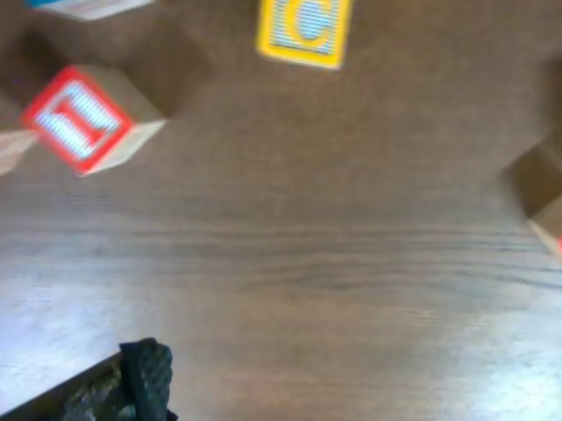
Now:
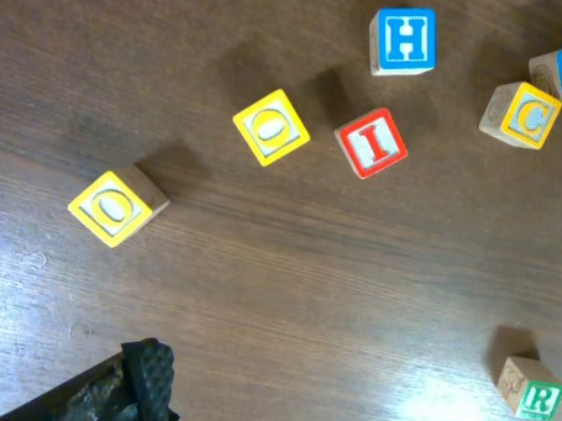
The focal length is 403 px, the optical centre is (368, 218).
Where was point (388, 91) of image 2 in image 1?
[122, 38]
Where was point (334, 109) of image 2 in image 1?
hidden
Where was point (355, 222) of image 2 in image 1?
[151, 227]
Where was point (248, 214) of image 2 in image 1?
[13, 245]
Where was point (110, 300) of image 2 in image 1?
out of view
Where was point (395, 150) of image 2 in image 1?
[113, 122]
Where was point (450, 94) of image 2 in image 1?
[215, 18]
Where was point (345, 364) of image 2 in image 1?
[211, 398]
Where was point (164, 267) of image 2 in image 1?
out of view
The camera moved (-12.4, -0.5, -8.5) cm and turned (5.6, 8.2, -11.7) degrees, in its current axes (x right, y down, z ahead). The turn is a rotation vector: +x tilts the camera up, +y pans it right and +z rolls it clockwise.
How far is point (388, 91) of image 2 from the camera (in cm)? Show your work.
In image 1: (122, 38)
Lens distortion: small
With the camera's turn undone = (122, 38) rotated by (-5.6, -8.2, 11.7) degrees = (91, 15)
Parallax in x = 91 - 388 = -297 px
Pixels from centre = 91 - 368 = -277 px
Depth = (focal length * move right - pixels from centre * move ahead) / parallax = (403 * (-12.4) - (-277) * (-8.5)) / (-297) = (-4997.2 - 2354.5) / (-297) = -7351.7 / (-297) = 24.8 cm
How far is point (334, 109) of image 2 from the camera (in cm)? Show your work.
In image 1: hidden, so can't triangulate
Depth by eye: about 24.3 cm
